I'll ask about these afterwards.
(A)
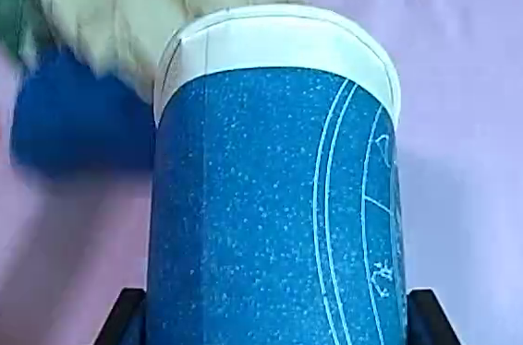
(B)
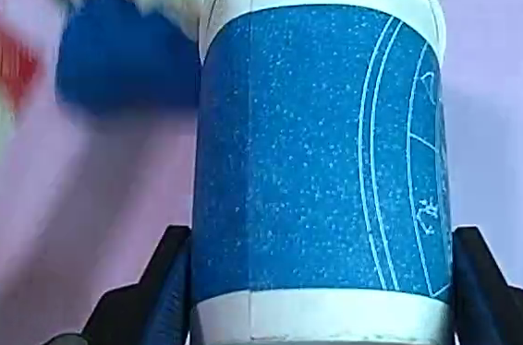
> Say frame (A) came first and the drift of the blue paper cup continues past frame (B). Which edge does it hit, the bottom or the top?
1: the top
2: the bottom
1
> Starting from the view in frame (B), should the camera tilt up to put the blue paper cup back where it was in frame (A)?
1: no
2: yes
2
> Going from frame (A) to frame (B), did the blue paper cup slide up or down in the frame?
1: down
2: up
2
